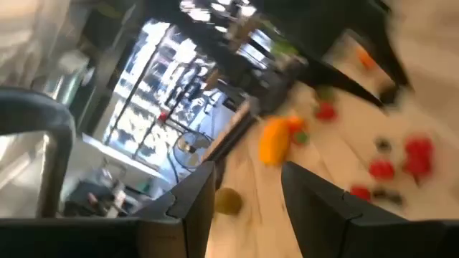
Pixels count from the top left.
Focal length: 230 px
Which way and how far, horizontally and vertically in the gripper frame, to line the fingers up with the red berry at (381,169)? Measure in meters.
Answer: Right by 0.16 m, down by 0.07 m.
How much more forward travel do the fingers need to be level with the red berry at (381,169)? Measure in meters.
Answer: ~0.13 m.
